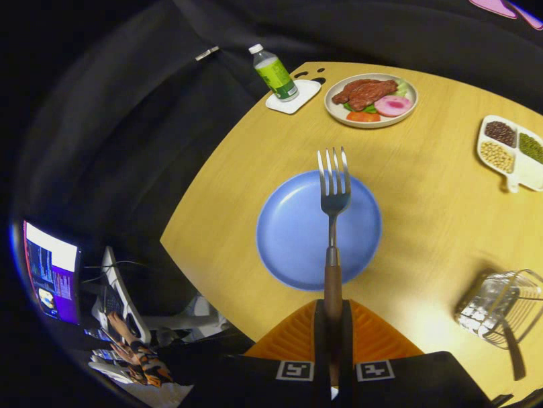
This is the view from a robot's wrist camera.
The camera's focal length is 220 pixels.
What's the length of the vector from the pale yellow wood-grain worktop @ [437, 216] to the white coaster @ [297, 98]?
0.476 m
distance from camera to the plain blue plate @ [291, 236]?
0.350 m
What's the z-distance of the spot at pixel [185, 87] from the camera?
0.754 m
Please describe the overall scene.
A wooden-topped table is set with tableware and food against dark fabric, seen through a wide-angle lens. A fork extends from the gripper at the bottom of the view, while a lit screen and part of a person appear towards the lower left.
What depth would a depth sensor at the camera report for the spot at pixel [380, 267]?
0.263 m
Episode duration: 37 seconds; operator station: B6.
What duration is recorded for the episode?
37 seconds
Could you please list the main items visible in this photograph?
The items in view include a fork, plates, food, a bottle, a divided dish, a wire basket-like object and a lit screen.
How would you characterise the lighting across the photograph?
Bright table, dark surroundings
